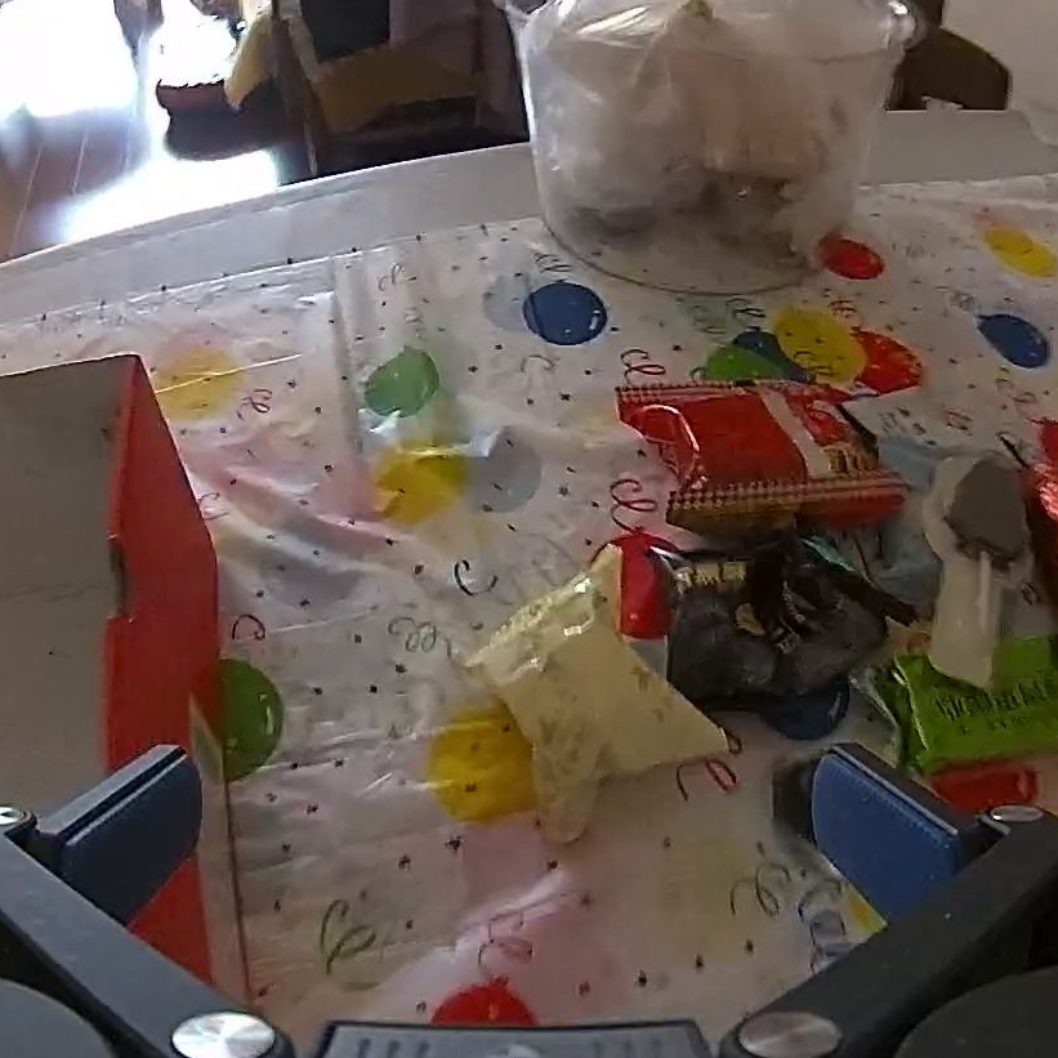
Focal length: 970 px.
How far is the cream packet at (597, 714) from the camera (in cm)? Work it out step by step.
Real span ≈ 6.6 cm
Edges: (535, 601), (632, 776)
Apparent span = sqrt((632 - 535)^2 + (776 - 601)^2) = 200 px
Distance from the camera = focal length * real span / apparent span = 970 * 6.6 / 200 = 32.0 cm
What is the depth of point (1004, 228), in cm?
55.3
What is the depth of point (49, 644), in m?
0.358
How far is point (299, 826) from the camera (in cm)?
30.7
